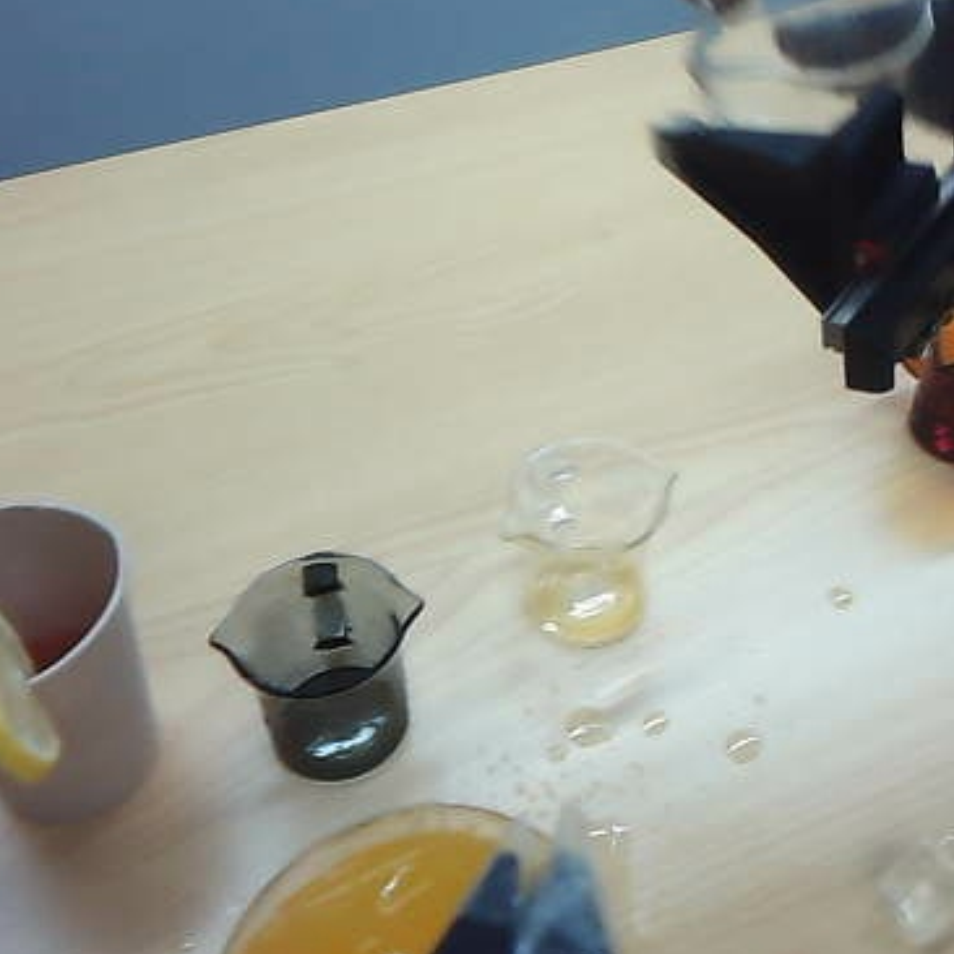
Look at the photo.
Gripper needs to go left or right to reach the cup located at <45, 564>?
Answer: Left
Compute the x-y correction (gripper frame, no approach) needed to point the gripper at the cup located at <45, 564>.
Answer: Left 193 mm, down 151 mm
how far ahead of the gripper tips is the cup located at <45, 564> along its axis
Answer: 258 mm
